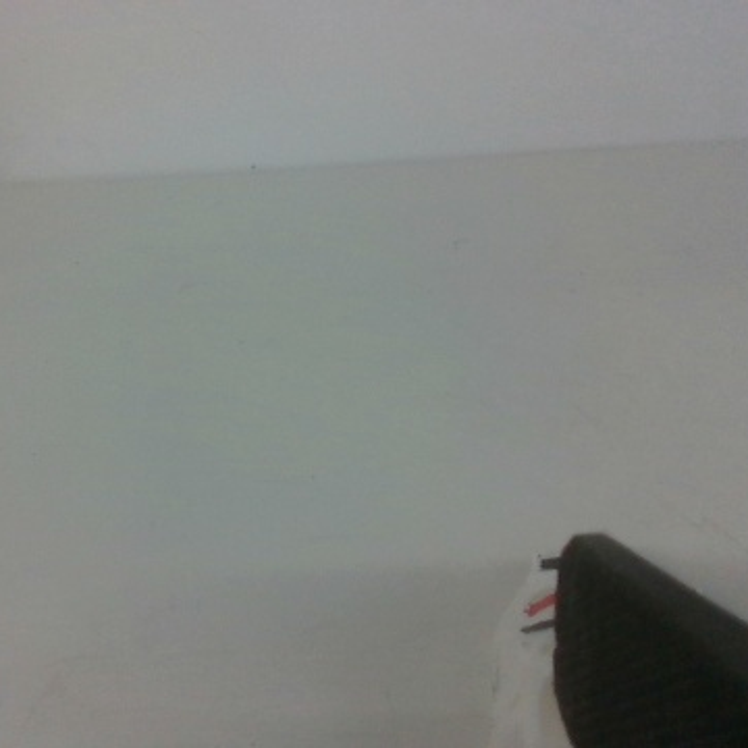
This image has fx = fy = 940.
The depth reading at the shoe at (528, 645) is 28cm.
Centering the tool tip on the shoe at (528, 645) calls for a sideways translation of 8cm to the right.
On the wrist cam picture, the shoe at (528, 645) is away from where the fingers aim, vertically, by 11cm down.
